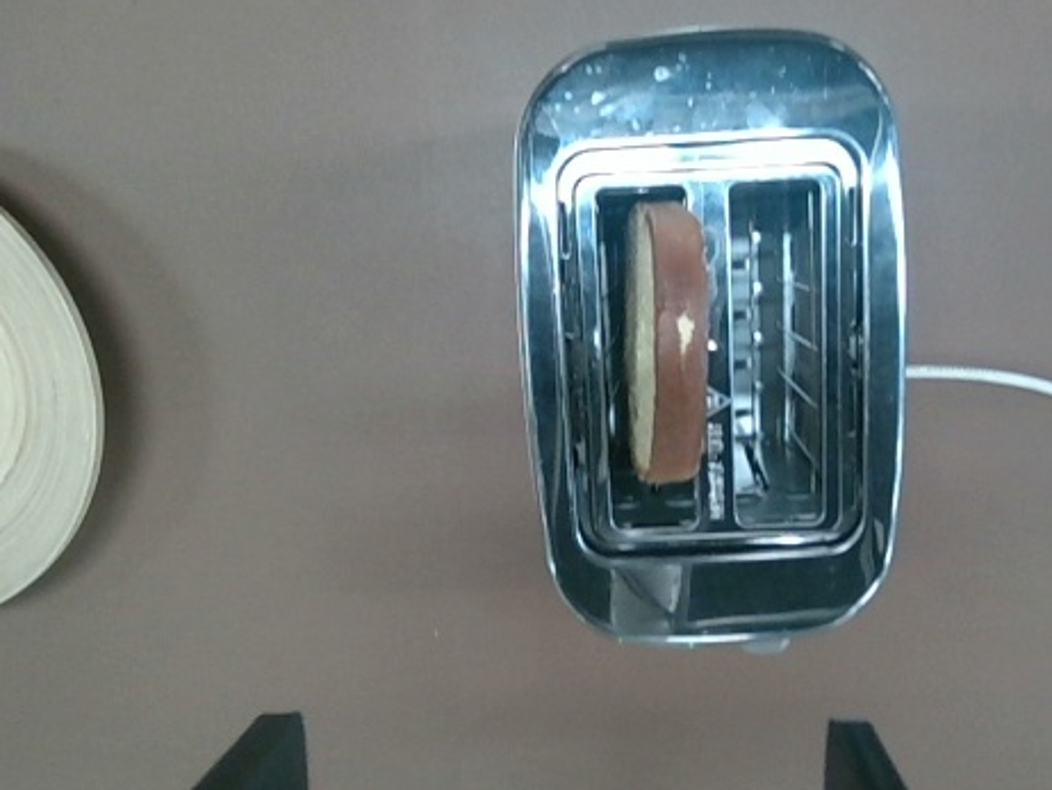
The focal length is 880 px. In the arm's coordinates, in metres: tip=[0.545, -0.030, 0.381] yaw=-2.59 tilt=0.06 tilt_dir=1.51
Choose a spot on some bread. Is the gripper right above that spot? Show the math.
Bread: at (666, 306)
Where the gripper would land: (621, 476)
Error right in the image ~ 0.018 m
Error up in the image ~ 0.073 m
Image right, in the arm's axes = (cos(yaw), sin(yaw)) = (cos(-2.59), sin(-2.59)) = (-0.852, -0.524)
Image up, in the arm's axes = (-sin(yaw), cos(yaw)) = (0.524, -0.852)
Move = error right * image right + error up * image up = 0.018 * (-0.852, -0.524) + 0.073 * (0.524, -0.852) = (0.023, -0.072) m
New position = tip + move = (0.545, -0.030) + (0.023, -0.072) = (0.568, -0.102) m
Length of the move = sqrt(0.023**2 + (-0.072)**2) = 0.076 m
Lined up (within 0.02 m)? 0.076 >= 0.02, so no
